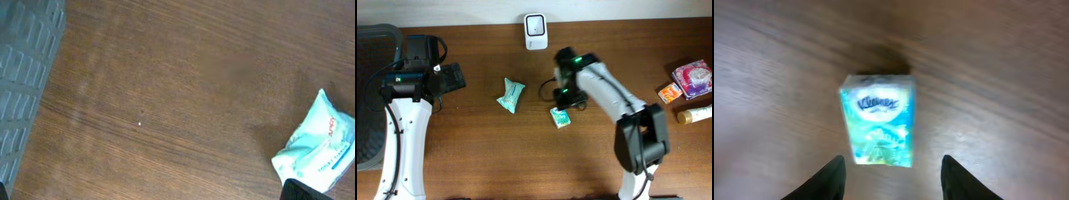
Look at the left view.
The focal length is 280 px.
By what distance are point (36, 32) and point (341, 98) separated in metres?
0.37

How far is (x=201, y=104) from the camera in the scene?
35.7 cm

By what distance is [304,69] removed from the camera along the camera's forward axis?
0.37m

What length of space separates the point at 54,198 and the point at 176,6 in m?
0.30

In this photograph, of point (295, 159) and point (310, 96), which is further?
point (310, 96)

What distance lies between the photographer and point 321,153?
1.068ft

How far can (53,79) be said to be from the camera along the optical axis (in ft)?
1.14

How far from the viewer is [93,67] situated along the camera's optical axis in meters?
0.35

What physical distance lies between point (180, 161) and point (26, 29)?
229 mm

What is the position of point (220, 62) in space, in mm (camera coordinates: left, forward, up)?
(-54, 364, 49)

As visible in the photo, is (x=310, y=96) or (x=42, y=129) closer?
(x=42, y=129)

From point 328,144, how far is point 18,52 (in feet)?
1.12

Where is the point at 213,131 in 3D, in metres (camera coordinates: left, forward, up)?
(-0.043, 0.354, -0.040)

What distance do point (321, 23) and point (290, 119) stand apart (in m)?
0.13

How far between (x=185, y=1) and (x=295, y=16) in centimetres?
14.4

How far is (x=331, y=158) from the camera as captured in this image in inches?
12.66

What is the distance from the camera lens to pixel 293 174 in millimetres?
335

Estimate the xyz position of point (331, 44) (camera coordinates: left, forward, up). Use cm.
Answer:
(-19.6, 37.5, 7.1)

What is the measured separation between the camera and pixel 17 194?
331 mm

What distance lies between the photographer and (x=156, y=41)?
0.36m
